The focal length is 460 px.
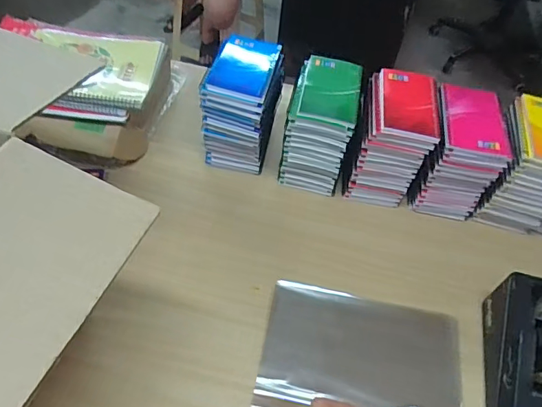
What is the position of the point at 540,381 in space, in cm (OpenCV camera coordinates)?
(31.0, 20.4, 52.4)

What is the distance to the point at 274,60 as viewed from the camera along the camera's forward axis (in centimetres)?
69.8

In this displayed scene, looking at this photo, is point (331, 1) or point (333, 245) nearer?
point (333, 245)

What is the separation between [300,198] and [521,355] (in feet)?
1.339

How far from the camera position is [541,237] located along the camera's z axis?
75.6 cm

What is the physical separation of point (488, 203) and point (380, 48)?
5.898 feet

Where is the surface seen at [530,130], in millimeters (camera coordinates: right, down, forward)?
(371, -105, 650)

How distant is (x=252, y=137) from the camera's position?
70.1 centimetres

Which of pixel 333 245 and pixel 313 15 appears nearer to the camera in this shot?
pixel 333 245

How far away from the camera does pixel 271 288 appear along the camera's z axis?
647 millimetres

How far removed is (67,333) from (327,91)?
482mm

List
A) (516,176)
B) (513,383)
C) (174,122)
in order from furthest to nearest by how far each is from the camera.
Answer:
(174,122) > (516,176) > (513,383)

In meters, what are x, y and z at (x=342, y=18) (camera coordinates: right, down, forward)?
(0.364, -0.939, 2.306)

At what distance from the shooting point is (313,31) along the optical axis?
7.818 feet

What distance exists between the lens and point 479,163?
0.649 m

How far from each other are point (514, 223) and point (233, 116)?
49.0cm

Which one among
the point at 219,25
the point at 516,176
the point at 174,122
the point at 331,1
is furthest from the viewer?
the point at 331,1

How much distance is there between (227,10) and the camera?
1.992m

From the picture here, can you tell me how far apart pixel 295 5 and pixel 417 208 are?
1.893 m

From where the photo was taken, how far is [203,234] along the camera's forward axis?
2.274ft

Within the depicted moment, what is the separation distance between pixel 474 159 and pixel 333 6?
189.0 cm

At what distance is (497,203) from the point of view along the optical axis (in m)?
0.716

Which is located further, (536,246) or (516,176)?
(536,246)
